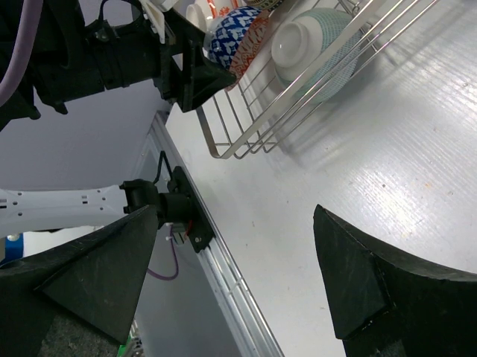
left or right the dish rack @ (264, 115) - right
camera range to the patterned bowl @ (235, 41) - 348 mm
depth of the dish rack @ (264, 115) - 320 mm
